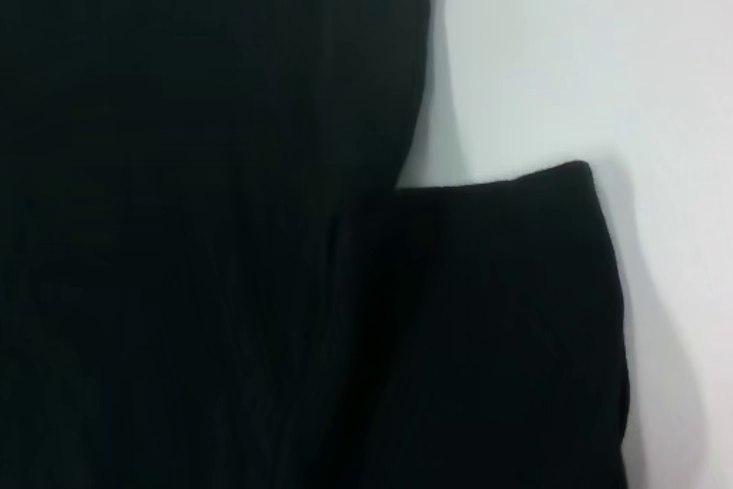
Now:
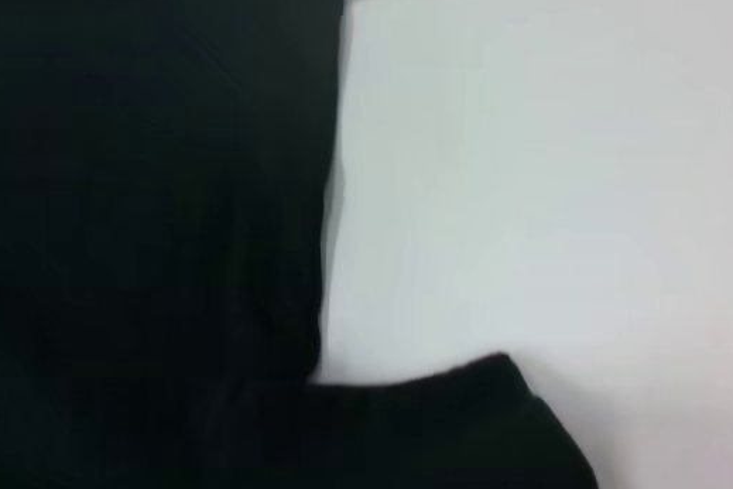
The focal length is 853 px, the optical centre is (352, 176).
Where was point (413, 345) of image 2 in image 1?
[570, 126]
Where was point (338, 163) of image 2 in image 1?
out of view
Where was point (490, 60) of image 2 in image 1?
out of view
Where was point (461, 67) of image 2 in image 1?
out of view
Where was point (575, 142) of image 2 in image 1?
out of view
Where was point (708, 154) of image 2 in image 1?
out of view
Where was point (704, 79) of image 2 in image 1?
out of view
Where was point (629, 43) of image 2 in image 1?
out of view
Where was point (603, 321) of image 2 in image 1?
out of view
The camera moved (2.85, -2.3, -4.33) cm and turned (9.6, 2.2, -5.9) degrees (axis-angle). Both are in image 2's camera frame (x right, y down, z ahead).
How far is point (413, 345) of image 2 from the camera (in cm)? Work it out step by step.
Same point in image 1: (570, 126)
Lens distortion: small
With the camera's turn undone = (570, 126) rotated by (-9.6, -2.2, 5.9) degrees = (533, 290)
Shift in x = 533 − 413 = 120 px
Pixels from centre = 533 − 352 = 181 px
Depth = (focal length × move right − pixels from centre × move ahead) / shift = (853 × 2.85 − 181 × (-4.33)) / 120 = (2431.05 − (-783.73)) / 120 = 3214.78 / 120 = 26.8 cm
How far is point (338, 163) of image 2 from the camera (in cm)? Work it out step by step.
Same point in image 1: out of view, so can't triangulate
Estimated depth ≈ 31.5 cm
